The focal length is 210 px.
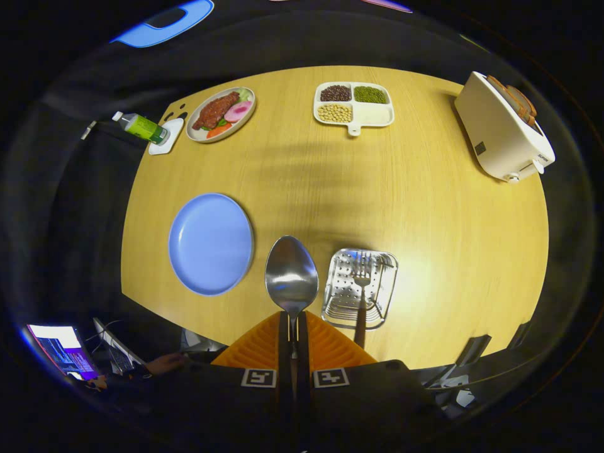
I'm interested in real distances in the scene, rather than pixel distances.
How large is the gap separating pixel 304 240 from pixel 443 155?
317mm

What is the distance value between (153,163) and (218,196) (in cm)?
35.6

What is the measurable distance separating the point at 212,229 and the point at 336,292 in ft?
0.864

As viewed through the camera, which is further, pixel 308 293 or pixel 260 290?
pixel 260 290

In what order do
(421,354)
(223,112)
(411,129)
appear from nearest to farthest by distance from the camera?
(421,354) < (411,129) < (223,112)

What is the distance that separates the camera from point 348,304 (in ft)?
0.949

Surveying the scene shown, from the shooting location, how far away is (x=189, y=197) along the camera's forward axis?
41.1cm

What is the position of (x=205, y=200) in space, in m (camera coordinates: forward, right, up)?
(0.375, -0.190, 0.061)

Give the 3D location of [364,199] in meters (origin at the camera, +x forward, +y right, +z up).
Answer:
(0.322, 0.101, 0.051)

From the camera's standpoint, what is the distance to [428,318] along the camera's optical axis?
26.1cm

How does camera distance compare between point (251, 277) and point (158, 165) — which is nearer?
point (251, 277)

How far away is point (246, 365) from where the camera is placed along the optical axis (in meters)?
0.066

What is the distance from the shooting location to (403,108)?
32.6 cm

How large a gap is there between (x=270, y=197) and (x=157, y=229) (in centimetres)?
32.2

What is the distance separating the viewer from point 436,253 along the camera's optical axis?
27.8cm

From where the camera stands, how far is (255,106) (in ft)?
1.370

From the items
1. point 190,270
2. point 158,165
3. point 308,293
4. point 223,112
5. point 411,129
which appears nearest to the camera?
point 308,293

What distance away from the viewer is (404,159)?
313mm

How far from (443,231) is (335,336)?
28.9cm

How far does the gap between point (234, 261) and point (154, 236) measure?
0.886 ft

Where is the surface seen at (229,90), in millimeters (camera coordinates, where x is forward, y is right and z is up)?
(418, -190, 431)

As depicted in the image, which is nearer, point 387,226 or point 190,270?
point 387,226

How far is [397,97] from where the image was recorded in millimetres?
332
